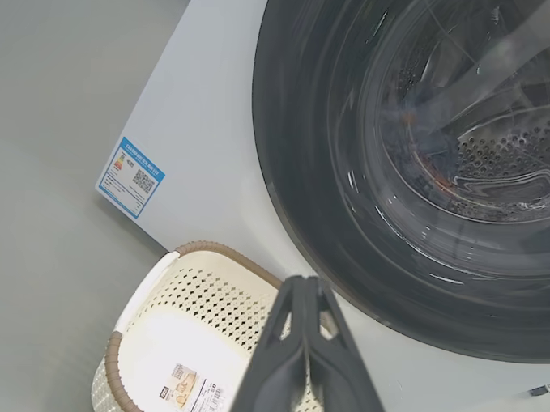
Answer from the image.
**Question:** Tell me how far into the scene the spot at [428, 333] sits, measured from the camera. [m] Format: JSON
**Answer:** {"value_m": 0.435}

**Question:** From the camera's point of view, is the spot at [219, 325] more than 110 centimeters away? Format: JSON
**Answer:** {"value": false}

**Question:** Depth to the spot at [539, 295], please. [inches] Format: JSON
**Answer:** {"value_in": 15.1}

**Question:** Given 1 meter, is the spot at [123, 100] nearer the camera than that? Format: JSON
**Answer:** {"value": true}

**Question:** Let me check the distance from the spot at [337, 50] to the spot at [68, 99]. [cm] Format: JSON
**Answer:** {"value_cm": 49.1}

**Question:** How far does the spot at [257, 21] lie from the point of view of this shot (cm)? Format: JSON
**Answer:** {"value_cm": 37.0}

